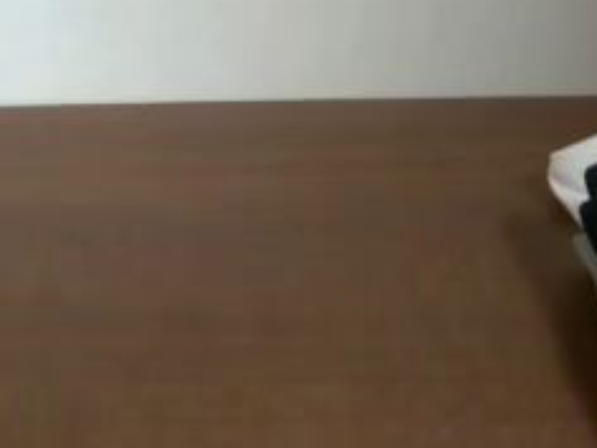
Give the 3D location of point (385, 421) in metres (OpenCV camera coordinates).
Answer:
(0.035, 0.080, 0.345)

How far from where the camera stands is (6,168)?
529 mm

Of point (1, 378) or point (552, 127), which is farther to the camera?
point (552, 127)

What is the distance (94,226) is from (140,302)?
0.08 meters

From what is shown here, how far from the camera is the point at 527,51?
2.082 feet

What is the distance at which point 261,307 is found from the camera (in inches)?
16.05

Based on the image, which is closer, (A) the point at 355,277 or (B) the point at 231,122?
(A) the point at 355,277

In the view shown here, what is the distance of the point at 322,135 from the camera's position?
0.58 m

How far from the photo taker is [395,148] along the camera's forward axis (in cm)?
56.4

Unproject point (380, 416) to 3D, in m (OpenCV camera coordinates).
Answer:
(0.033, 0.079, 0.347)

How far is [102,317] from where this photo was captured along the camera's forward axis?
398 mm

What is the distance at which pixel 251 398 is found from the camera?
1.158 ft

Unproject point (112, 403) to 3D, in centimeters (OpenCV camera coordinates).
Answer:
(-8.0, 7.6, 34.7)

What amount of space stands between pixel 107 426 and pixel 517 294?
0.693ft

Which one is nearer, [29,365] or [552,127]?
[29,365]

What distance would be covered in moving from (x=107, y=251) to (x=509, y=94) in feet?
1.16

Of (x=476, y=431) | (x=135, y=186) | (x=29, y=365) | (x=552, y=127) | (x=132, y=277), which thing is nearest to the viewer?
(x=476, y=431)

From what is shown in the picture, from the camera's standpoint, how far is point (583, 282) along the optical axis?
434 millimetres

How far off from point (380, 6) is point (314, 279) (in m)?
0.26

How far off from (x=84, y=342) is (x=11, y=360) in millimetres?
34

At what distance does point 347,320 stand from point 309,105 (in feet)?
0.87

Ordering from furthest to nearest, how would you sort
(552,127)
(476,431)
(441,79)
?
(441,79)
(552,127)
(476,431)

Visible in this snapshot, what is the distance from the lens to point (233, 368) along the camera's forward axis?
0.37m
